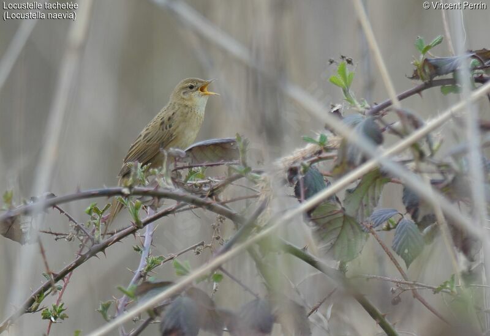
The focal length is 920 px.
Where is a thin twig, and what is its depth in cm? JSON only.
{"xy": [405, 274], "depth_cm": 66.3}
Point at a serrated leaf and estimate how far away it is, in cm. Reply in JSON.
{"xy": [337, 232], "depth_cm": 61.5}
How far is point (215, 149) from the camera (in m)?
0.69
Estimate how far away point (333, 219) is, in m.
0.62
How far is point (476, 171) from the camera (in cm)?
59.0
